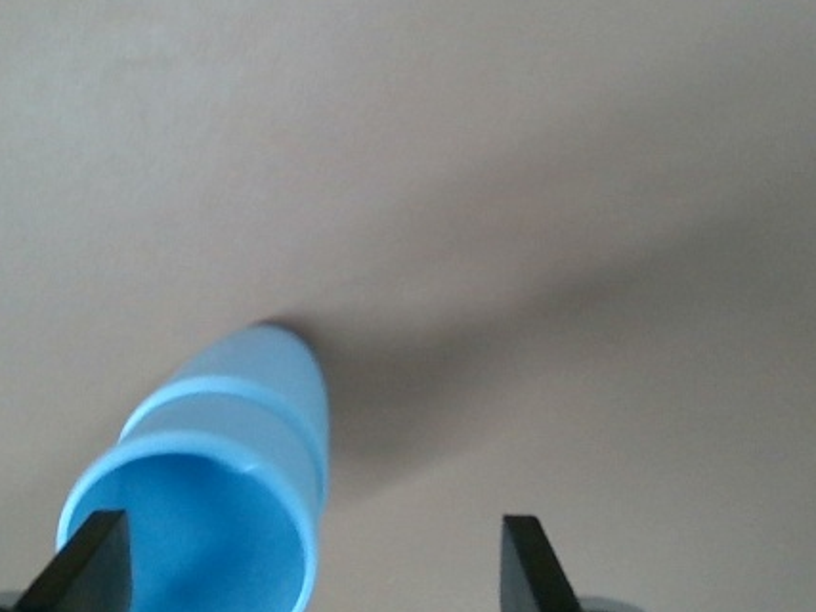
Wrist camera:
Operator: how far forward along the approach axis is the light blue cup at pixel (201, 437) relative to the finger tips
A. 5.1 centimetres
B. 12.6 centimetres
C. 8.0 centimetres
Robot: A.
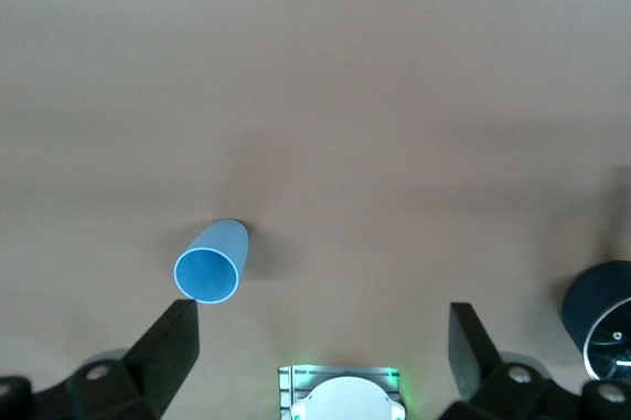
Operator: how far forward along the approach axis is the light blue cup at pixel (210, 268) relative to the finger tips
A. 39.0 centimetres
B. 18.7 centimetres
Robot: A.
